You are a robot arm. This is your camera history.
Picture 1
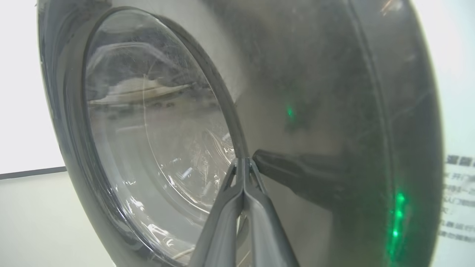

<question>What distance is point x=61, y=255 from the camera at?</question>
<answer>0.569 metres</answer>
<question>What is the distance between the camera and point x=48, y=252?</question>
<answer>0.575 metres</answer>
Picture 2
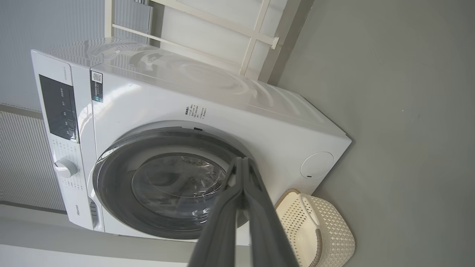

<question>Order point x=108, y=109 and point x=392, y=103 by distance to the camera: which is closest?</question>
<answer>point x=108, y=109</answer>
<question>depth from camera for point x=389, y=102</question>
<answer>0.444 metres</answer>
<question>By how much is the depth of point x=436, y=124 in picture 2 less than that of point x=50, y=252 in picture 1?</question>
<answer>0.231 metres</answer>
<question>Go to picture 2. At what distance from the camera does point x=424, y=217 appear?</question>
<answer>0.331 metres</answer>
